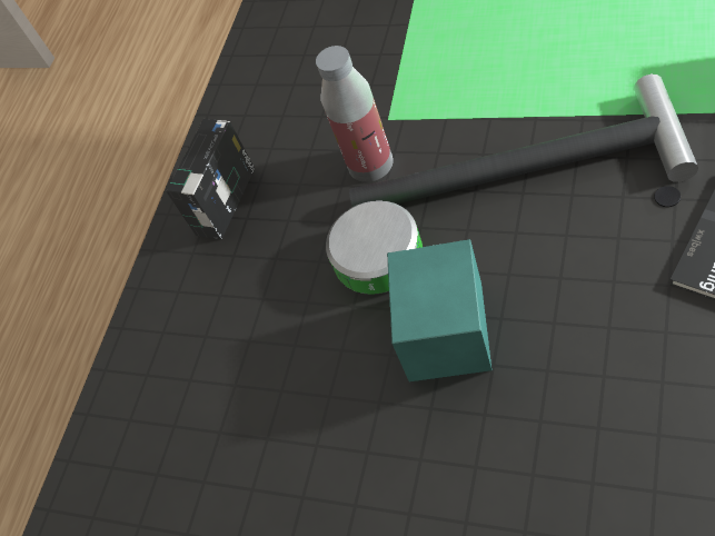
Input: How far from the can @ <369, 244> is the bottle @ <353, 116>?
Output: 0.117 meters
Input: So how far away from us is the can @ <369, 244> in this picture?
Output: 0.824 meters
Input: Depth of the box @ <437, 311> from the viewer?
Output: 0.728 meters
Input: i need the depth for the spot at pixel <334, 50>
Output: 0.808 meters
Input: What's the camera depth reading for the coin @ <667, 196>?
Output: 0.815 meters
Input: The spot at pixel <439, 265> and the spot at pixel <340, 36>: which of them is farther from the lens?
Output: The spot at pixel <340, 36>
